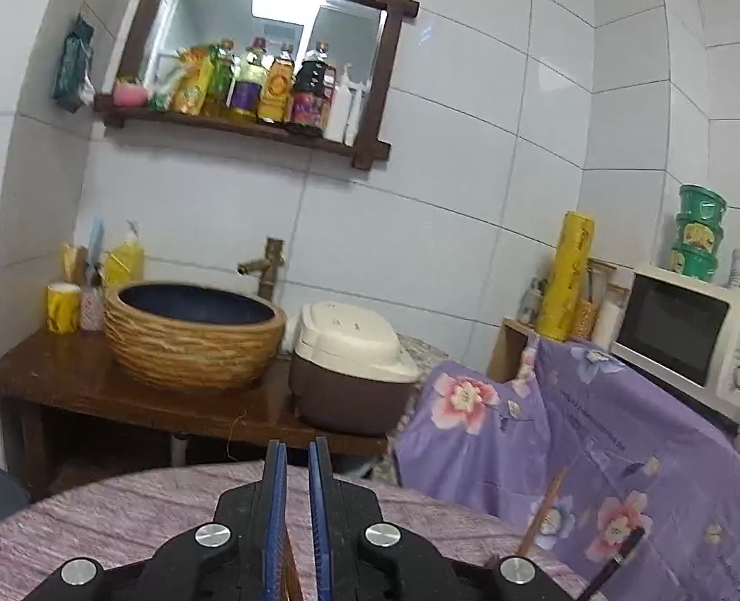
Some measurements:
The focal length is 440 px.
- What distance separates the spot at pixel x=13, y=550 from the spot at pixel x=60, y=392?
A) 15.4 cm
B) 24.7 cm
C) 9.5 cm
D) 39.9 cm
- D)
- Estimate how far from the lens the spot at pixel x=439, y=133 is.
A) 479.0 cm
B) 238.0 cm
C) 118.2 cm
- C)
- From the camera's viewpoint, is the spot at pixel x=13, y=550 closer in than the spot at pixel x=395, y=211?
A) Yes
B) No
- A)
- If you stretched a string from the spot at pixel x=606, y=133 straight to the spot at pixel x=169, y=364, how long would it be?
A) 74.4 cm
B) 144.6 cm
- B)
